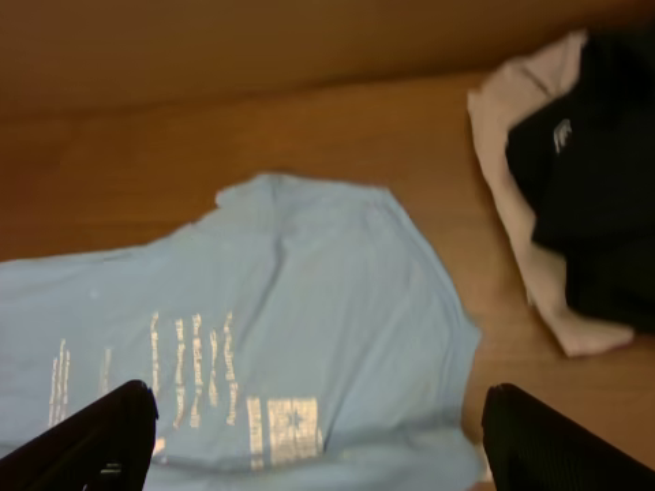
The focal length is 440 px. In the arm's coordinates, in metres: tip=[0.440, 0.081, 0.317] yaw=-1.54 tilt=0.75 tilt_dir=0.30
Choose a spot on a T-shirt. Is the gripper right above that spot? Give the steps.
T-shirt: at (292, 333)
Spot straight below the gripper: (406, 382)
Gap right in the image: about -0.109 m
Gap up in the image: about 0.044 m
Image right, in the arm's axes = (cos(yaw), sin(yaw)) = (cos(-1.54), sin(-1.54)) = (0.031, -1.000)
Image up, in the arm's axes = (-sin(yaw), cos(yaw)) = (1.000, 0.031)
Move = gap right * image right + gap up * image up = -0.109 * (0.031, -1.000) + 0.044 * (1.000, 0.031) = (0.041, 0.110) m
New position = tip + move = (0.440, 0.081) + (0.041, 0.110) = (0.481, 0.191) m
Length of the move = sqrt(0.041^2 + 0.110^2) = 0.117 m
Lined up (within 0.02 m)? 0.117 >= 0.02, so no
